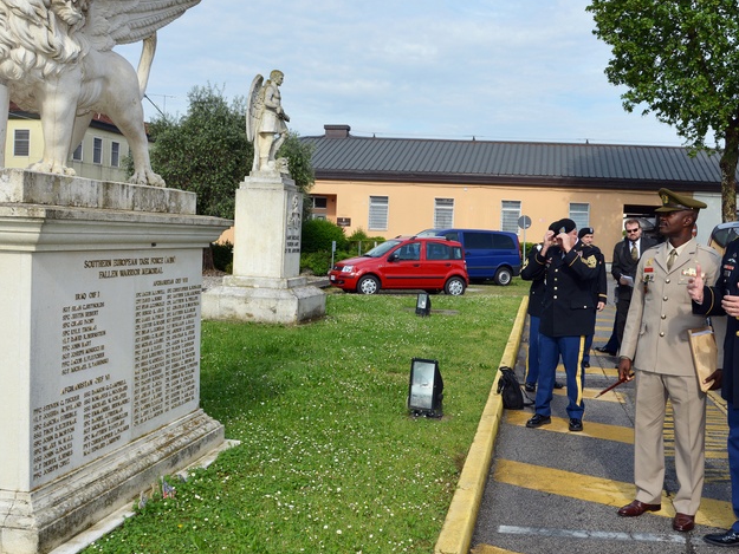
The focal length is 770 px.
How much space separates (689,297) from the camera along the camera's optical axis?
474 cm

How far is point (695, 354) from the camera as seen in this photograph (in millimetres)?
4564

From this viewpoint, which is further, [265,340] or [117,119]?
[265,340]

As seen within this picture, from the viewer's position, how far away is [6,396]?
382cm

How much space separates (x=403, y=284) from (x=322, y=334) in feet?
31.1

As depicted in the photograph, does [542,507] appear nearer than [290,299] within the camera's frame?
Yes

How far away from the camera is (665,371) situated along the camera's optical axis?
4733 millimetres

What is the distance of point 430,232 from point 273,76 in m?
13.2

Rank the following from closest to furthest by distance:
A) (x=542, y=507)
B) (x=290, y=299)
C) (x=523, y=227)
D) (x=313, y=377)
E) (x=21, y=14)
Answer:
(x=21, y=14)
(x=542, y=507)
(x=313, y=377)
(x=290, y=299)
(x=523, y=227)

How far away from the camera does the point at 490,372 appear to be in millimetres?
9198

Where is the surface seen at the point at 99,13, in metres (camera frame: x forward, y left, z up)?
(4.96, 1.70, 1.67)

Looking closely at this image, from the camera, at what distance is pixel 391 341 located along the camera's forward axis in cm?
1103

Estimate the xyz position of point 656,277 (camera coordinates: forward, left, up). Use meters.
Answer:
(4.92, -1.87, 0.00)

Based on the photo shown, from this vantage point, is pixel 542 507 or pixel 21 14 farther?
pixel 542 507

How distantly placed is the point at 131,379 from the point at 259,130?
9.28m

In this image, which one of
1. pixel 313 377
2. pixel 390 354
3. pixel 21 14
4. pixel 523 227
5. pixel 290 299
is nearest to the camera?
pixel 21 14

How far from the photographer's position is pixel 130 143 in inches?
220

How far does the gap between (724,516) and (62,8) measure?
5.17m

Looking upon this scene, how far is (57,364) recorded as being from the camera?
4032 millimetres

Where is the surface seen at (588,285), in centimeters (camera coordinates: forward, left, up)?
(683, -197, -7)

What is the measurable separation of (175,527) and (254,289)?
870cm

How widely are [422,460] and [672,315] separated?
6.59 feet

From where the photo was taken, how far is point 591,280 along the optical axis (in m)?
6.81
